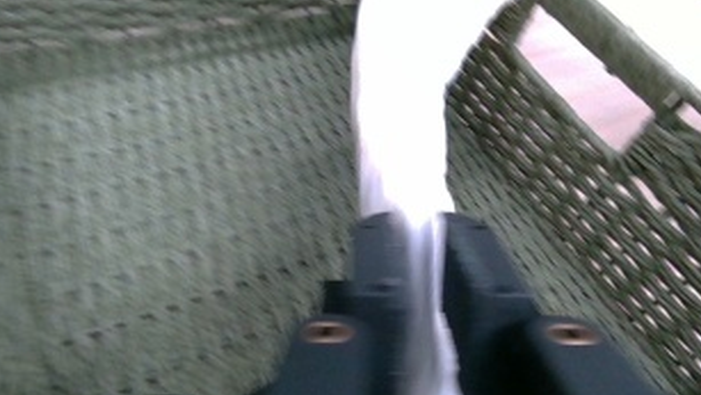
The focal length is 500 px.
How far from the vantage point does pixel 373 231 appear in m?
0.103

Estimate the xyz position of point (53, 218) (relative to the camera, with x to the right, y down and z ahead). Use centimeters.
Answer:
(-14.2, 1.0, 24.3)

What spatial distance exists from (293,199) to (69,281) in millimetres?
111

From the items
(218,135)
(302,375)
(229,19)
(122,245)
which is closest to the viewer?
(302,375)

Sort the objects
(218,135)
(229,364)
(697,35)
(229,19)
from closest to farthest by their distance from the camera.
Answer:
1. (229,364)
2. (218,135)
3. (229,19)
4. (697,35)

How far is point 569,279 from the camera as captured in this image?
0.853ft

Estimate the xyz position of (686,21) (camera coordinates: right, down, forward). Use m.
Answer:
(0.342, -0.179, 0.495)

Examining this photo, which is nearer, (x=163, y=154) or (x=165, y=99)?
(x=163, y=154)

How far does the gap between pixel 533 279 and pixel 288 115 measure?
0.171 m

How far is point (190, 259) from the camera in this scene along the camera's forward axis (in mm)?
240

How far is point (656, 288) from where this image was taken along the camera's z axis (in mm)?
222

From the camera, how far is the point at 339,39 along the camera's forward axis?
362mm

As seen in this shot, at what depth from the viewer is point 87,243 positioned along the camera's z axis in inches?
9.36

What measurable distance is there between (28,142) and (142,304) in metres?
0.115

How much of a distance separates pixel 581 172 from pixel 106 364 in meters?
0.234

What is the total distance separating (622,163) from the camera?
0.718 feet

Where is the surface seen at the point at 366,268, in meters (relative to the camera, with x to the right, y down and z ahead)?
(0.003, 0.013, 0.088)

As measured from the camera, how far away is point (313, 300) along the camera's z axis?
234 mm

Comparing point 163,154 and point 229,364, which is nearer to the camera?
point 229,364

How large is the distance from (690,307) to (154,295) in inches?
9.47

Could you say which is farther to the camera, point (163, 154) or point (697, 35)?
point (697, 35)

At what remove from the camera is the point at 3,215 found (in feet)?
0.746

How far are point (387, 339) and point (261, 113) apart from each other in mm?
247
